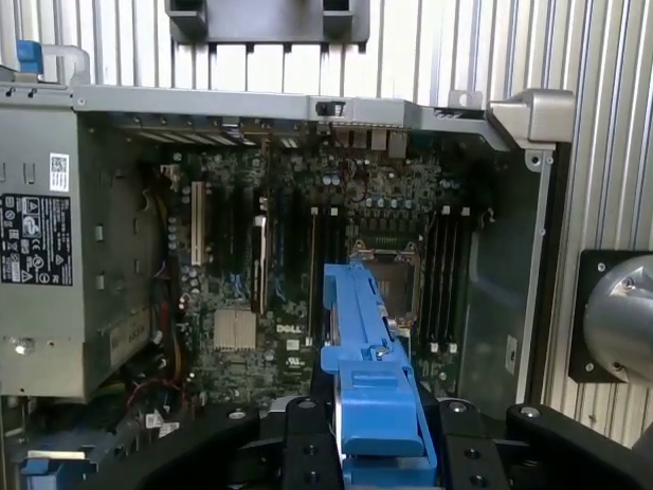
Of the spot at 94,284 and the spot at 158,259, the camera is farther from the spot at 158,259.
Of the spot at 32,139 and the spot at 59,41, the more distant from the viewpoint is the spot at 59,41.
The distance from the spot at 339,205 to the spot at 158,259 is 19.8 cm.
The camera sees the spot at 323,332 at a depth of 46.1 cm.
